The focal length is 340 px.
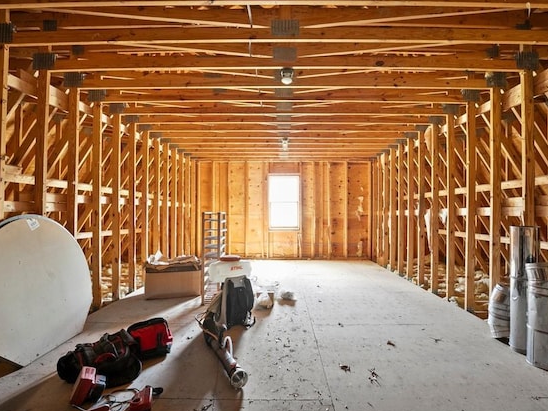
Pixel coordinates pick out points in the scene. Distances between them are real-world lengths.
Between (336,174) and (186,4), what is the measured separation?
6816 millimetres

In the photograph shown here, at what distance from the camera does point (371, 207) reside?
28.5ft

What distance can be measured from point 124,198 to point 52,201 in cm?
161

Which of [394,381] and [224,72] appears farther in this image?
[224,72]

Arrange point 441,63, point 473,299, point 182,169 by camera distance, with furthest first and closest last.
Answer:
point 182,169 > point 473,299 > point 441,63

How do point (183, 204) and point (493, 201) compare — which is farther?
point (183, 204)

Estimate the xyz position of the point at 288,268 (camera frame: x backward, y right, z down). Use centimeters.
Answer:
(-714, 31, 134)

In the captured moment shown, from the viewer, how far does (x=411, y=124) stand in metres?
5.07

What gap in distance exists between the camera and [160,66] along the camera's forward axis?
11.1ft

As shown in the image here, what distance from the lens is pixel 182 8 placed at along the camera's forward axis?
2.82 meters

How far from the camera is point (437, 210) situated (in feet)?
16.0

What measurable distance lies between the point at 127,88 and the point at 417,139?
4.51 m

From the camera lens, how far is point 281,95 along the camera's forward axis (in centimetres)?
411

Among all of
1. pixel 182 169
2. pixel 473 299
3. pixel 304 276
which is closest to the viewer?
pixel 473 299

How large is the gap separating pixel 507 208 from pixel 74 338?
4.50 m

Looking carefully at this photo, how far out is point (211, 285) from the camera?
17.3ft

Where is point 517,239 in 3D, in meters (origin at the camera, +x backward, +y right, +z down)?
(-2.84, 2.10, 0.29)

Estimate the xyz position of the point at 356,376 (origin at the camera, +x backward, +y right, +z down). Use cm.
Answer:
(-238, 59, 122)

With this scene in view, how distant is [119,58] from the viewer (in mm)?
3397

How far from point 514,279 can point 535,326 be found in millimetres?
434

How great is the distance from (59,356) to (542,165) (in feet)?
20.8

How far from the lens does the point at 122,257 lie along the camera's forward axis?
8.10 m

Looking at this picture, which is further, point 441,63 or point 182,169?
point 182,169
